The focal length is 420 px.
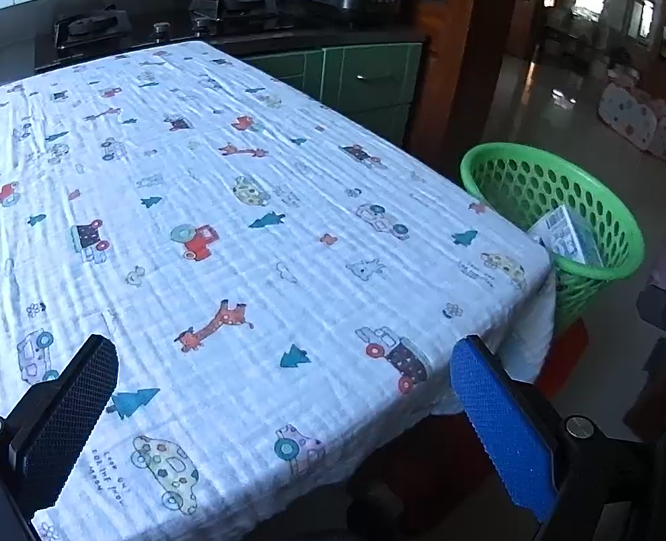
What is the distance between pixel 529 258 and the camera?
13.60 inches

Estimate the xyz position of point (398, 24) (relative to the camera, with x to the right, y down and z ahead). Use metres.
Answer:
(0.230, -0.773, 1.154)

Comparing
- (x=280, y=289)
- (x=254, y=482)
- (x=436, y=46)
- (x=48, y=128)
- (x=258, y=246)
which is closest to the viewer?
(x=254, y=482)

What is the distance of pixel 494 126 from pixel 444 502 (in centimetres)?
252.1

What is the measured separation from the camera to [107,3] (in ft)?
3.091

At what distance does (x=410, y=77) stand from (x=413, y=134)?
233 mm

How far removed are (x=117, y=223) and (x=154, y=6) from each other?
45.15 inches

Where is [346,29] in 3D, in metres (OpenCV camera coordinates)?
(0.053, -0.658, 1.010)

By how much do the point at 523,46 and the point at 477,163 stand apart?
16.882 ft

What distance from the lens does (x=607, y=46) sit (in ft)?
13.024

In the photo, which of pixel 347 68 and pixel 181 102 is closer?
pixel 181 102

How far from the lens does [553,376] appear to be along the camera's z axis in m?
0.582

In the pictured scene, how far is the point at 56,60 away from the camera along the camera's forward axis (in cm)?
66.6

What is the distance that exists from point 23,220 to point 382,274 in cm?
31.4

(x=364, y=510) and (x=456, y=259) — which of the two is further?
(x=364, y=510)

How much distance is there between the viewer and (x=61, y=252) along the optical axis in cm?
27.9

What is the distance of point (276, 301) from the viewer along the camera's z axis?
279mm

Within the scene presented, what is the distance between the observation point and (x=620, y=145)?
2906 millimetres

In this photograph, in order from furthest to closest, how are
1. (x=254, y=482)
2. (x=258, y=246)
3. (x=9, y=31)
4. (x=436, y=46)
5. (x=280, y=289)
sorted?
1. (x=436, y=46)
2. (x=9, y=31)
3. (x=258, y=246)
4. (x=280, y=289)
5. (x=254, y=482)

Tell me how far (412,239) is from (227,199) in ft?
0.537

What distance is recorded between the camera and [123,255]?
0.288 metres

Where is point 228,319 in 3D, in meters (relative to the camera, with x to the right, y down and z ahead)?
(-0.067, 0.032, 0.263)
